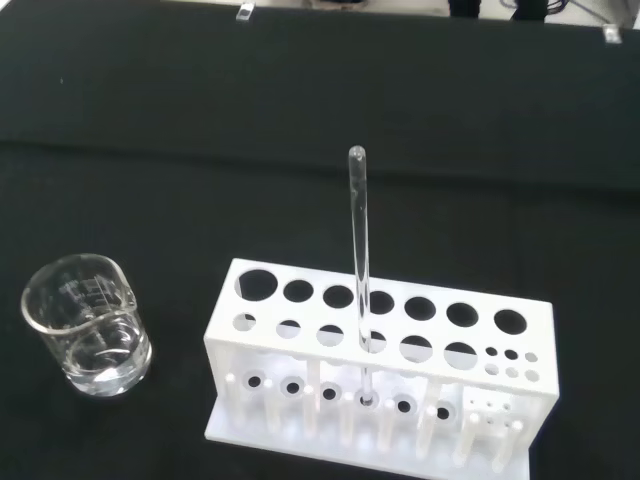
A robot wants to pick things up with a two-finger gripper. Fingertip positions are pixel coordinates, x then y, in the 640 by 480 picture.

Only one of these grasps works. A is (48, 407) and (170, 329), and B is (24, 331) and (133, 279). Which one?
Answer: B

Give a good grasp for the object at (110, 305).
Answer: [[20, 344], [144, 285]]

